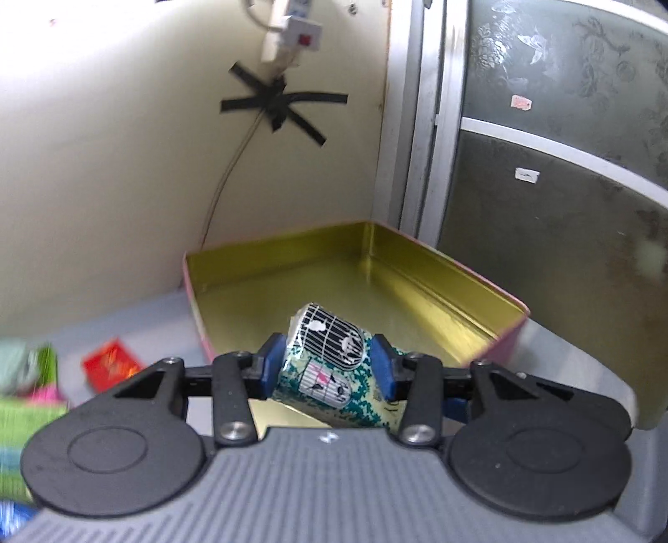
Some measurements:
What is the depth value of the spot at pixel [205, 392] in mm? 96 millimetres
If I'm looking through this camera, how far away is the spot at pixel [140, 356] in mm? 290 millimetres
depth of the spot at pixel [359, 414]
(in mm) 134 millimetres
